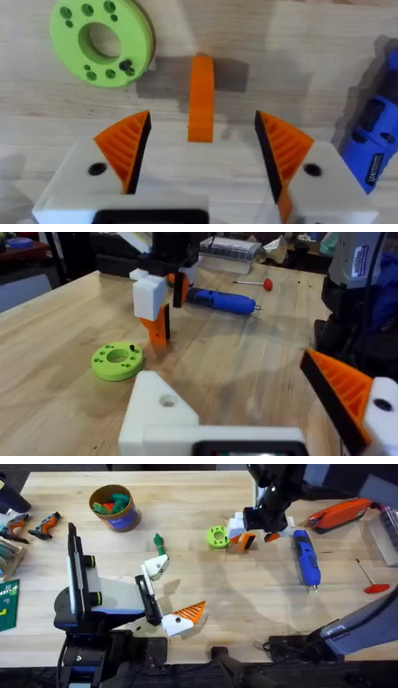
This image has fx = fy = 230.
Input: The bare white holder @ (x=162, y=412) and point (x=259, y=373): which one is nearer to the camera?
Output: bare white holder @ (x=162, y=412)
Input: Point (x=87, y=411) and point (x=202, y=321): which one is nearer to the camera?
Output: point (x=87, y=411)
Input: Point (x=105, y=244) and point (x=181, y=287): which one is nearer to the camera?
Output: point (x=181, y=287)
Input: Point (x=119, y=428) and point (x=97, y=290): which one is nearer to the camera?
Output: point (x=119, y=428)
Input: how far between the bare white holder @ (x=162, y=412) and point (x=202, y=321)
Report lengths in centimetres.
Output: 43.0
